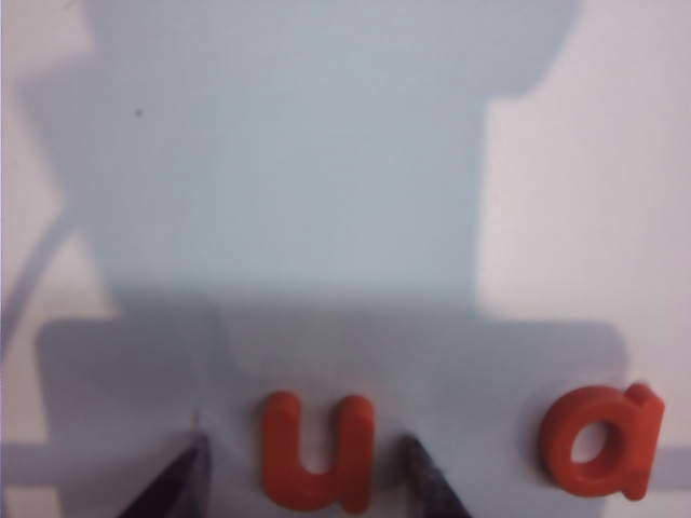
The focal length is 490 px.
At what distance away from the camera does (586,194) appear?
0.286 feet

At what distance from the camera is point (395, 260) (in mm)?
90

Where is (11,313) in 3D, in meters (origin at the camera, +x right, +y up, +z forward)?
(-0.063, -0.010, 0.092)

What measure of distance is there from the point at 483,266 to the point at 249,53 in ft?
0.179

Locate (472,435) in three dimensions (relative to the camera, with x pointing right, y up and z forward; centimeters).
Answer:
(2.4, -3.6, 9.9)

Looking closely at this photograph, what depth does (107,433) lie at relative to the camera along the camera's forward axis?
0.098 metres

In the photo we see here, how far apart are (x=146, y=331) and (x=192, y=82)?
4.6 centimetres

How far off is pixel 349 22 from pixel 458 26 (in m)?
0.018

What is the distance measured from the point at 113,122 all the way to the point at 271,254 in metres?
0.034

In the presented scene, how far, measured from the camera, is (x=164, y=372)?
9.5 cm

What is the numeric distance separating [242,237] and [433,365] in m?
0.044

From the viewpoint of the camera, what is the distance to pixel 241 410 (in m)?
0.097

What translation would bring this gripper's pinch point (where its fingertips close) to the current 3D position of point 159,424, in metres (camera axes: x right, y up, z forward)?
(-0.029, 0.004, 0.002)

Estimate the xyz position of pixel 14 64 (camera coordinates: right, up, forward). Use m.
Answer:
(-0.056, 0.032, 0.081)

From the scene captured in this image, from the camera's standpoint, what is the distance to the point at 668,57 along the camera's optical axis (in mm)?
82

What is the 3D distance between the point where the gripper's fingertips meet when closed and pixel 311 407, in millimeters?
8

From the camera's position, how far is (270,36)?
8.0 centimetres

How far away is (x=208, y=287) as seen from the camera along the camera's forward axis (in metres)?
0.091

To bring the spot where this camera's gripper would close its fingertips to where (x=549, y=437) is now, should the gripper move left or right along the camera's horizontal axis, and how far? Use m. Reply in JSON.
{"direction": "right", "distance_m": 0.047}

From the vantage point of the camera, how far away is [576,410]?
9.3cm
